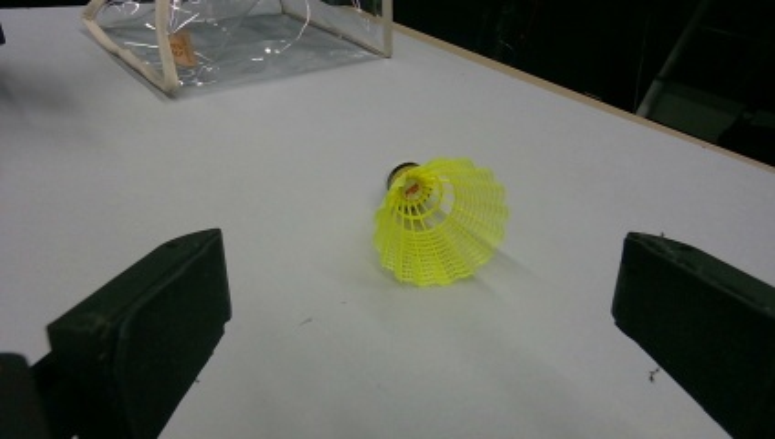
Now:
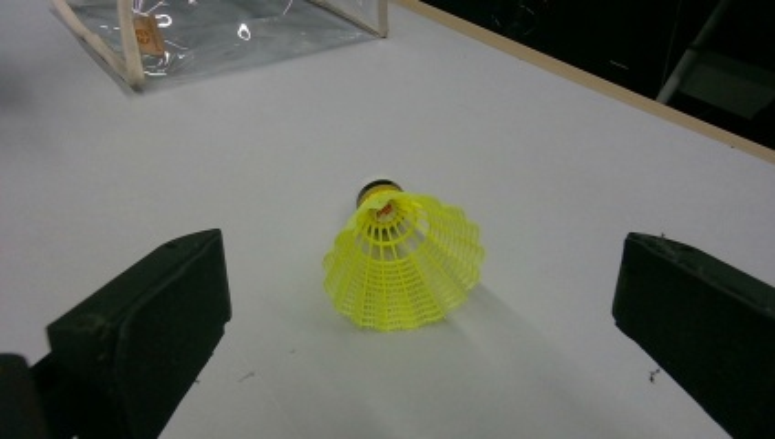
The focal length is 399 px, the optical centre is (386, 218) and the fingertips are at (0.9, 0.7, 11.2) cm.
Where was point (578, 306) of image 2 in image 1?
[588, 270]
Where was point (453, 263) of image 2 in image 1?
[479, 226]
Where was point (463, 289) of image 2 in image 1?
[489, 248]
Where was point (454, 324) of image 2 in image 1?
[481, 281]
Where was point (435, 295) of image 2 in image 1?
[464, 256]
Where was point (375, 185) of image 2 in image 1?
[403, 167]
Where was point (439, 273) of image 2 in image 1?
[466, 238]
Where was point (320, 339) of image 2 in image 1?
[366, 292]
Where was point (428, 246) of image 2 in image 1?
[454, 216]
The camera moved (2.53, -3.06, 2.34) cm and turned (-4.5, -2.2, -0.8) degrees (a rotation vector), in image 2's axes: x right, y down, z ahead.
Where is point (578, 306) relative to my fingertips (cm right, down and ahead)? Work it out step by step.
Match in image 1: (588, 270)
Lens distortion: small
Corrected for the turn = (588, 270) rotated by (4.5, 2.2, 0.8) degrees = (605, 242)
Disparity in y = 242 - 306 = -64 px
Pixels from centre = 242 - 218 = 24 px
Depth = (focal length × move down - pixels from centre × move ahead) / disparity = (399 × (-3.06) - 24 × 2.34) / (-64) = (-1220.94 - 56.16) / (-64) = -1277.1 / (-64) = 20.0 cm
Right of the camera = (x - centre x) × depth / focal length = (578 - 386) × 20.0 / 399 = 9.6 cm
Down from the camera = (y - centre y) × depth / focal length = (306 - 218) × 20.0 / 399 = 4.4 cm
From the fingertips = (right, down, depth) - fingertips = (9.6, 4.4, 20.0) - (0.9, 0.7, 11.2) = (8.7, 3.7, 8.8) cm
Would the fingertips close on that exact spot? no
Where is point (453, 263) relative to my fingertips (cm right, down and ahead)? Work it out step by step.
Match in image 1: (479, 226)
Lens distortion: small
Corrected for the turn = (479, 226) rotated by (4.5, 2.2, 0.8) degrees = (496, 196)
Disparity in y = 196 - 263 = -67 px
Pixels from centre = 196 - 218 = -22 px
Depth = (focal length × move down - pixels from centre × move ahead) / disparity = (399 × (-3.06) - (-22) × 2.34) / (-67) = (-1220.94 - (-51.48)) / (-67) = -1169.46 / (-67) = 17.5 cm
Right of the camera = (x - centre x) × depth / focal length = (453 - 386) × 17.5 / 399 = 2.9 cm
Down from the camera = (y - centre y) × depth / focal length = (263 - 218) × 17.5 / 399 = 2.0 cm
From the fingertips = (right, down, depth) - fingertips = (2.9, 2.0, 17.5) - (0.9, 0.7, 11.2) = (2.0, 1.3, 6.3) cm
Would the fingertips close on that exact spot? no
